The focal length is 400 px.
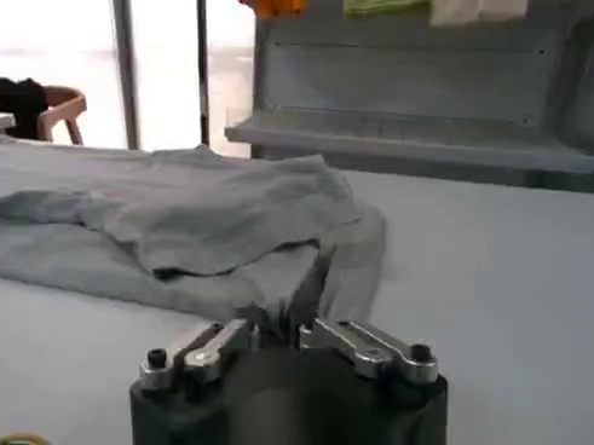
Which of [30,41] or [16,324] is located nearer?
[16,324]

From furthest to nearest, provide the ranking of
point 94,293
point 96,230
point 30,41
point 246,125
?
point 30,41
point 246,125
point 96,230
point 94,293

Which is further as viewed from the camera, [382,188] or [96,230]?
[382,188]

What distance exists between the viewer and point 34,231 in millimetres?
318

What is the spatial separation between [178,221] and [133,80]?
1712 millimetres

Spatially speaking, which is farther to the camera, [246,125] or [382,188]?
[246,125]

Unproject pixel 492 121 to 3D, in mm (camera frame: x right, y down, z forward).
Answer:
(604, -312, 1293)

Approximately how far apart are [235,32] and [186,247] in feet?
4.868

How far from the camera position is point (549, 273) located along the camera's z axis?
0.993 feet

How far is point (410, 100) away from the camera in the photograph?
1.338 metres

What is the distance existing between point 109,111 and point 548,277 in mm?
1972

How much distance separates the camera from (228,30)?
154.1 centimetres

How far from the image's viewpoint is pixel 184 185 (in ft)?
1.454

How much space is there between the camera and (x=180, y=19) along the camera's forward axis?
1.605 metres

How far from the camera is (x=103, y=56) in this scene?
69.06 inches

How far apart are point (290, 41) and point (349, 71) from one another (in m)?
0.218

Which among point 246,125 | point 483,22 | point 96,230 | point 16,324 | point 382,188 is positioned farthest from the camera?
point 246,125

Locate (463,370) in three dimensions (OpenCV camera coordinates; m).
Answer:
(0.083, 0.074, 0.204)

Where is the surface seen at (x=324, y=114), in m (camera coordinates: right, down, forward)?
(0.087, -0.352, 1.325)

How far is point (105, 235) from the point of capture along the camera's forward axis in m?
0.314

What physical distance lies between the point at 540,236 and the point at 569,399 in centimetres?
20.7

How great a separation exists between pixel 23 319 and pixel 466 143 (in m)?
1.025

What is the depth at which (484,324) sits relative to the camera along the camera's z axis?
24.0cm
